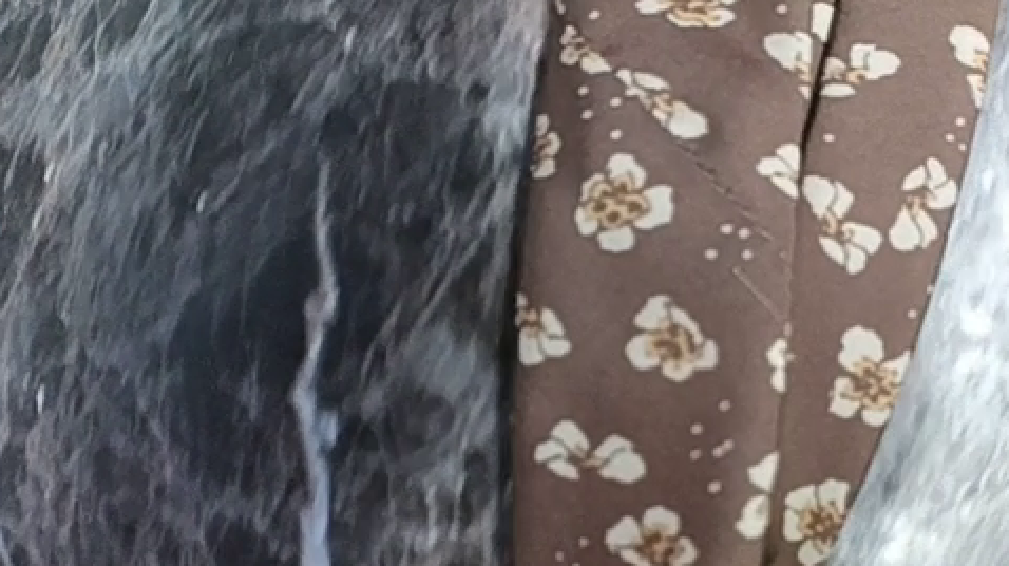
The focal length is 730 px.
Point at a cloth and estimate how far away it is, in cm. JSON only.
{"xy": [765, 72], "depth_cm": 8.2}
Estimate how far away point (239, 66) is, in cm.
9.4
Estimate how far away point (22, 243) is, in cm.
9.9
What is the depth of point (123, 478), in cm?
10.0
